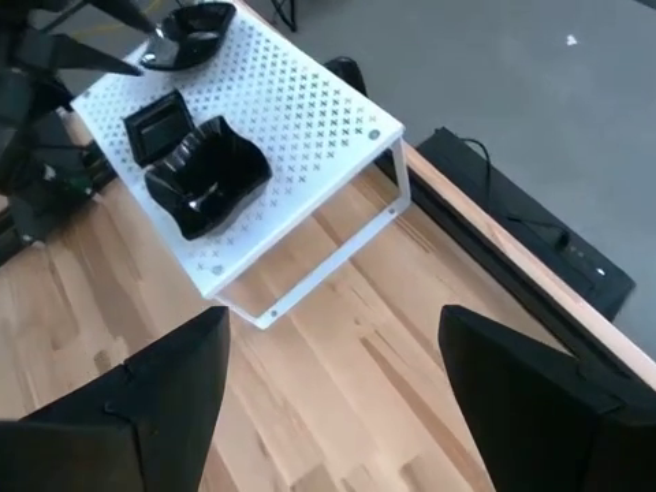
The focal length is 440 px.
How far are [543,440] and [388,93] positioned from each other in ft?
5.54

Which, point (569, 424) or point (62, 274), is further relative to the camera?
point (62, 274)

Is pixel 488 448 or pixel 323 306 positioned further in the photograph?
pixel 323 306

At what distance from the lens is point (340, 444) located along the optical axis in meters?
0.41

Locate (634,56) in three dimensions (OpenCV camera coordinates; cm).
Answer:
(97.8, -60.6, 147.0)

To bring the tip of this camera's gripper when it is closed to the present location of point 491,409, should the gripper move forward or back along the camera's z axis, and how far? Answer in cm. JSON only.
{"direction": "back", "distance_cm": 2.4}

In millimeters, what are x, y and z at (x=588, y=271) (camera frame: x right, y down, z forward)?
(435, 43, 768)

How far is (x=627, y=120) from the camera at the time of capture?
1.39 metres

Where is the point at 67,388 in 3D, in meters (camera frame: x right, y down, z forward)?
(-0.307, 0.169, 0.501)

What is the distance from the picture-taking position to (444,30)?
1.70 meters

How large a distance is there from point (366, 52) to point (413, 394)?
1.61 m

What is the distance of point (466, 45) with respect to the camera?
5.409ft

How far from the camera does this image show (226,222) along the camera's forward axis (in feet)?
1.22

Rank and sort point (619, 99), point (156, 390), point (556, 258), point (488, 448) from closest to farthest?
point (156, 390)
point (488, 448)
point (556, 258)
point (619, 99)

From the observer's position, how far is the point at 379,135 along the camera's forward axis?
376 mm

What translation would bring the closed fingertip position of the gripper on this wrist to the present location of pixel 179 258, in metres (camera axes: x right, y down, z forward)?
(-0.131, -0.007, 0.263)

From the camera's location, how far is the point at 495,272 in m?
0.44

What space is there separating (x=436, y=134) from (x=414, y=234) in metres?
0.54

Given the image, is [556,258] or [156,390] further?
[556,258]

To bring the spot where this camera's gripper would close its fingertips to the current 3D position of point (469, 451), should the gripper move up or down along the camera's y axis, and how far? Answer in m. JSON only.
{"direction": "down", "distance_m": 0.158}

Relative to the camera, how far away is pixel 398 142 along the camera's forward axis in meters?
0.40

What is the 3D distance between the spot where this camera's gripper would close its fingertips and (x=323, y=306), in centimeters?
36.4

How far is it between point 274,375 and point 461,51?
1556 mm

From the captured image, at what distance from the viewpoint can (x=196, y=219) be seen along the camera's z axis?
343 millimetres

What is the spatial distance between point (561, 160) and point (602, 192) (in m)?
0.15

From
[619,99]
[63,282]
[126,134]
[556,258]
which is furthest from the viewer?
[619,99]

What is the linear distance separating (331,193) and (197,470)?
0.997 ft
